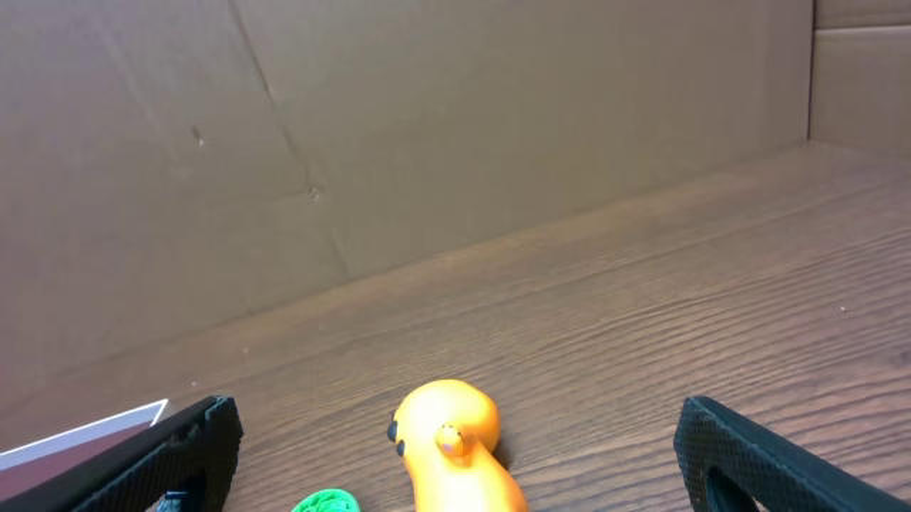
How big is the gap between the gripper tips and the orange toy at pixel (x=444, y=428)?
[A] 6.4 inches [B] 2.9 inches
[A]

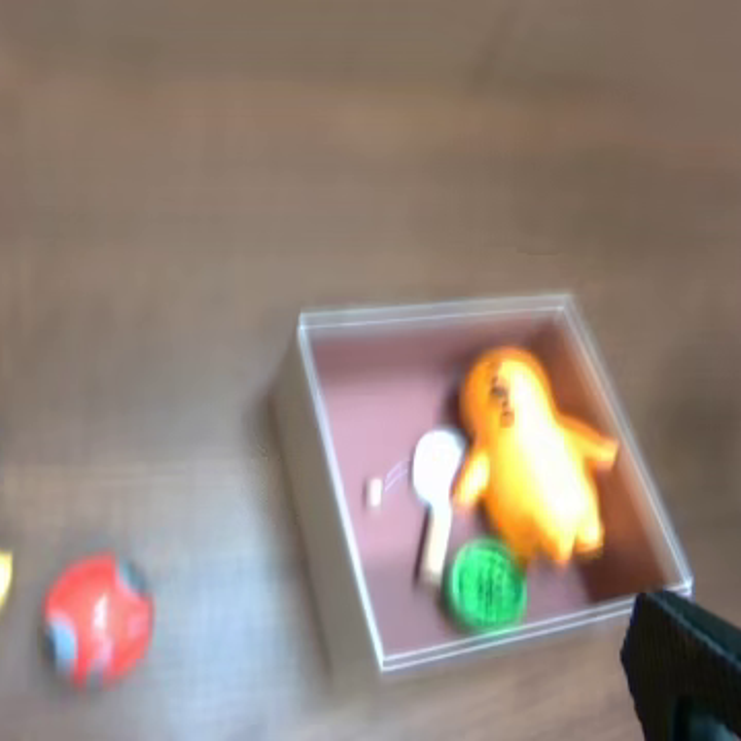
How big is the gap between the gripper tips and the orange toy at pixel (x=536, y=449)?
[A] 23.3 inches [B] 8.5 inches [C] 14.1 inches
[C]

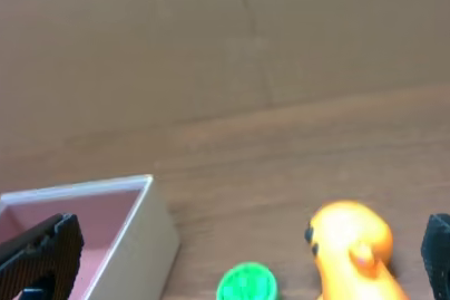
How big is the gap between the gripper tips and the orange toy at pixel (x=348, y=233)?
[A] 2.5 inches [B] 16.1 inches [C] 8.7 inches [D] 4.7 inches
[C]

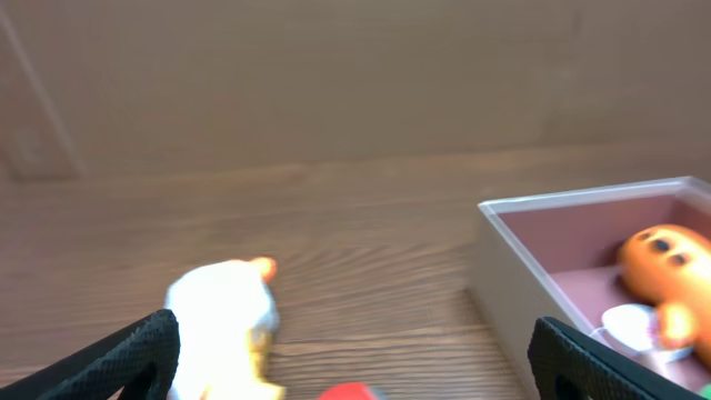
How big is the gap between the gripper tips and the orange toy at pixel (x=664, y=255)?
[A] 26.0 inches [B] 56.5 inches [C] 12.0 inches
[C]

